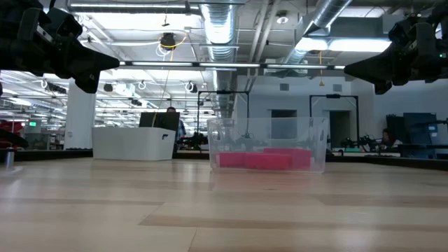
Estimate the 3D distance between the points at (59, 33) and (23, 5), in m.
0.074
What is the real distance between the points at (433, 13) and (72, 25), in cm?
61.0
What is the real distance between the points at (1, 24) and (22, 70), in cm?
7.9
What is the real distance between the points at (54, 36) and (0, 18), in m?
0.086
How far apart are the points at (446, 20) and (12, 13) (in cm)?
72.4
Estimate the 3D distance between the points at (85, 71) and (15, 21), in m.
0.137
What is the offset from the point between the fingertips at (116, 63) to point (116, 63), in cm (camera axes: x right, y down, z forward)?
0.1, 0.1, -0.2
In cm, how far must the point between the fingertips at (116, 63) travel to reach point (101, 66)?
2.4
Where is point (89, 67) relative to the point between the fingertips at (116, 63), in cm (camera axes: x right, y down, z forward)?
-3.6, 1.2, -2.0
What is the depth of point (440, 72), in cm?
37.2
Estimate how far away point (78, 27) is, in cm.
42.3
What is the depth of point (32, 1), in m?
0.400
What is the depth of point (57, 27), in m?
0.382
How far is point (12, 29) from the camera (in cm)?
38.2
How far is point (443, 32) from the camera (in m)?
0.394
